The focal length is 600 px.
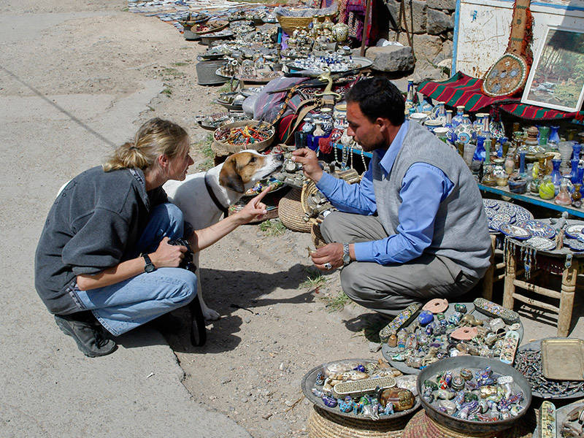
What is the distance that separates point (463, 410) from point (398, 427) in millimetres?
357

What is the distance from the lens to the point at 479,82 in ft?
23.5

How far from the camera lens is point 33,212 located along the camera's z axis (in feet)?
19.3

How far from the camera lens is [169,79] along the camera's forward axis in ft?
35.8

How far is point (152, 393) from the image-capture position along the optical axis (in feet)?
11.2

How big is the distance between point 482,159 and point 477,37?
128 inches

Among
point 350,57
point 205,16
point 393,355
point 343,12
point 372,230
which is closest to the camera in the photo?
point 393,355

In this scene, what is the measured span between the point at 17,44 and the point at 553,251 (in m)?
14.4

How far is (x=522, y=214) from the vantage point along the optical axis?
13.2 feet

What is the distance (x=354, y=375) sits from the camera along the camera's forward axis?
3022mm

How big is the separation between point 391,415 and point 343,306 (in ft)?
5.07

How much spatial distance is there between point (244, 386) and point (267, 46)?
8.77 m

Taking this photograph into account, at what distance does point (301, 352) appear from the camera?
3.80 metres

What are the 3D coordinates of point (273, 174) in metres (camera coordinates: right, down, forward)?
(-0.14, -0.33, 4.42)

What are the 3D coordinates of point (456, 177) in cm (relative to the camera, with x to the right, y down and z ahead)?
(90, -22, 328)

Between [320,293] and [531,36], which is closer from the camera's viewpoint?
[320,293]

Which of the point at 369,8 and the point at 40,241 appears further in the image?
the point at 369,8

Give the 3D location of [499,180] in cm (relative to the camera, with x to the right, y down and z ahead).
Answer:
(154, -28, 445)

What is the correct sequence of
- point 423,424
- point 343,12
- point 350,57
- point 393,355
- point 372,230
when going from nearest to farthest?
point 423,424 < point 393,355 < point 372,230 < point 350,57 < point 343,12

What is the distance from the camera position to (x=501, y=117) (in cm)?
632

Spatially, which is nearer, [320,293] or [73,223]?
[73,223]

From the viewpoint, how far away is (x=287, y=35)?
10.7 meters

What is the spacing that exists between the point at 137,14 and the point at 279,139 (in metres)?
13.0
